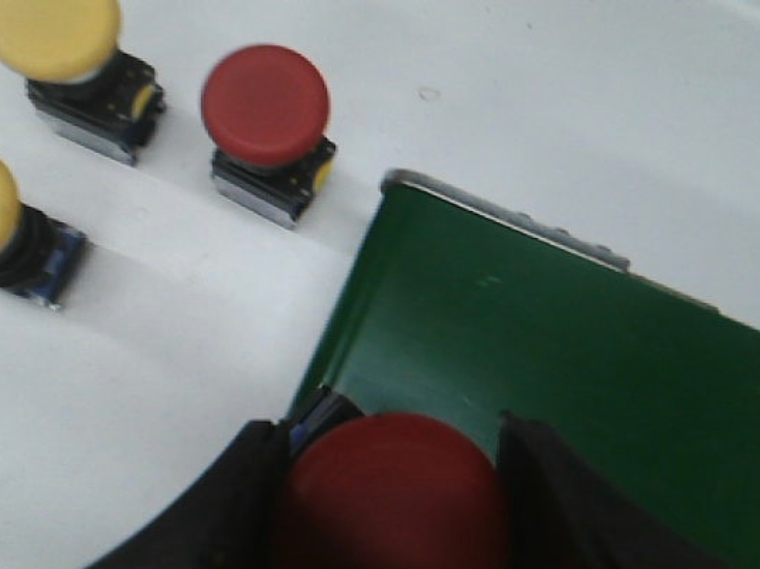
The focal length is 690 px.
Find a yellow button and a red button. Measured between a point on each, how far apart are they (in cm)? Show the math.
Yellow button: at (54, 41), depth ≈ 20.2 cm
Red button: at (265, 102), depth ≈ 20.6 cm
Gap across the image ≈ 6.2 cm
Depth gap = 20.6 - 20.2 = 0.4 cm
Total distance = sqrt(gap across the image^2 + depth gap^2) = sqrt(6.2^2 + 0.4^2) = 6.2 cm
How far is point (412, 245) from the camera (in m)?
0.210
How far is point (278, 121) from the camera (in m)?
0.206
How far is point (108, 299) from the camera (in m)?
0.264
